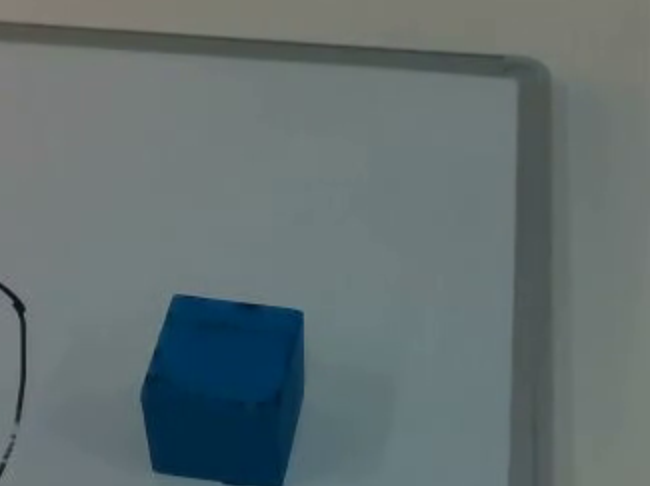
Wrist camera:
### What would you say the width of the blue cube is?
5.9 cm

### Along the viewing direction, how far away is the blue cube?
41.7 cm

